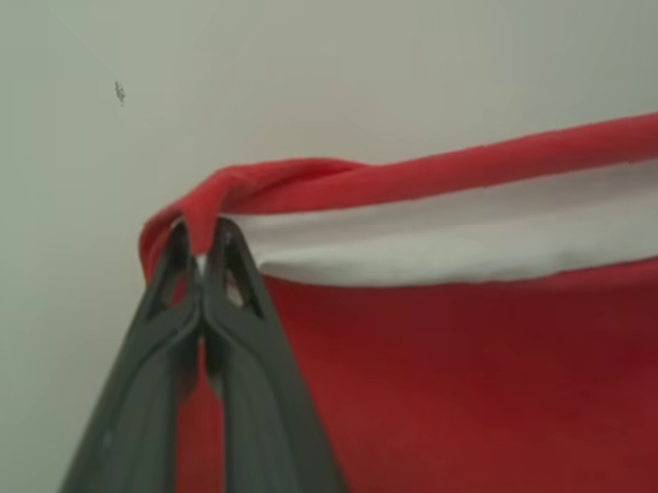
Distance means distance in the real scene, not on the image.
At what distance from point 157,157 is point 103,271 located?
59 mm

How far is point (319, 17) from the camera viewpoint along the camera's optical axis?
0.287 m

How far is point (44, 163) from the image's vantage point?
212mm

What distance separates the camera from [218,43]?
247mm

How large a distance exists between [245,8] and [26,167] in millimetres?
126

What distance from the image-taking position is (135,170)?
9.42 inches

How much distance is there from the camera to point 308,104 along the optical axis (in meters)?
0.297

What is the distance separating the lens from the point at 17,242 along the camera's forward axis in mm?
215

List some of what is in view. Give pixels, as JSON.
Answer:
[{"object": "garment", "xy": [546, 424]}]

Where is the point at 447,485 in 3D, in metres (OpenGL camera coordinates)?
(0.039, -0.082, -0.216)

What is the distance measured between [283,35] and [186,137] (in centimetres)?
7.2

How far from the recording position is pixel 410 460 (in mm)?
206

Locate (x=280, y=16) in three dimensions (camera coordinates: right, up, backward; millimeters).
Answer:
(-23, 113, -265)

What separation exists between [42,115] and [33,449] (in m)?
0.160

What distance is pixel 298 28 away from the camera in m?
0.275

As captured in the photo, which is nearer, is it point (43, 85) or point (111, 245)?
point (43, 85)
